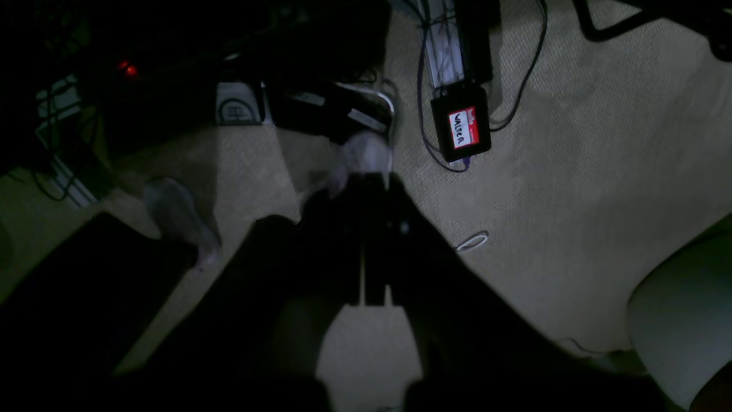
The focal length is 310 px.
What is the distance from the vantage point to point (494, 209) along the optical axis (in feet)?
1.066

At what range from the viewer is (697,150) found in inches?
11.49

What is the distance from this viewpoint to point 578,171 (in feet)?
0.989

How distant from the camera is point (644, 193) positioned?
1.040 feet

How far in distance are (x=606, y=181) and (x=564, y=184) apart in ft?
0.138

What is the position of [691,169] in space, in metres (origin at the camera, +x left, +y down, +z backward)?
(-0.319, -0.039, -0.303)

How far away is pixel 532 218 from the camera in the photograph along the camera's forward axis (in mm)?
332

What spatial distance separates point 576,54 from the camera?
0.244 meters

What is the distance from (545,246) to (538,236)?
2.0 centimetres

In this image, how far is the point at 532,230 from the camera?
0.341 metres

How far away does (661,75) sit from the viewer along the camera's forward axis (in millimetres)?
256

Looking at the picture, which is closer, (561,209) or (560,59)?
(560,59)

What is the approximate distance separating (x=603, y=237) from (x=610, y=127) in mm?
136

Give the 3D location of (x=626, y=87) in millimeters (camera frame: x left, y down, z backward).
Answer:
(-216, -103, -259)

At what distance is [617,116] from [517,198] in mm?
108

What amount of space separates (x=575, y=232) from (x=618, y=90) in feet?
0.498

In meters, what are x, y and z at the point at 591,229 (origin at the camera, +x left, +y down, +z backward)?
(-0.244, 0.023, -0.342)

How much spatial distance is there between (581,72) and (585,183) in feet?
0.368

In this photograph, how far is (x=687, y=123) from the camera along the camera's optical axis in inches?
10.95
